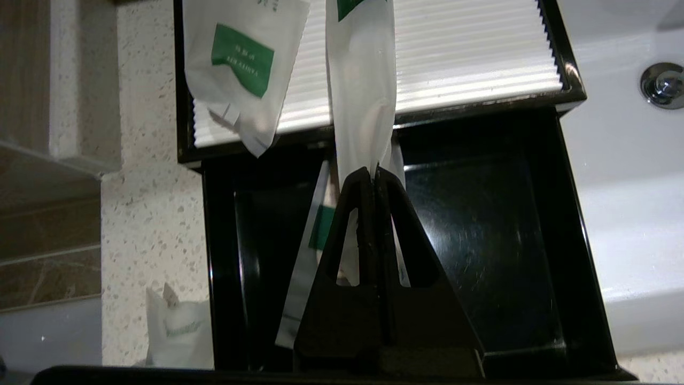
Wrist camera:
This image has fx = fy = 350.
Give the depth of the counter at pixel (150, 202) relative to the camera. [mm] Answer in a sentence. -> In camera coordinates, the counter at pixel (150, 202) has a depth of 254 mm.
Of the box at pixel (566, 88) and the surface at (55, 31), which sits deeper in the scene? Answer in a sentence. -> Ranking the box at pixel (566, 88) and the surface at (55, 31) by depth, the farther comes out as the surface at (55, 31).
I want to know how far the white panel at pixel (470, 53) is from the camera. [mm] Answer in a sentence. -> From where the picture was taken, the white panel at pixel (470, 53) is about 184 mm away.
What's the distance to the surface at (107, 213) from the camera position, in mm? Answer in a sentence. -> In this image, the depth of the surface at (107, 213) is roughly 255 mm.
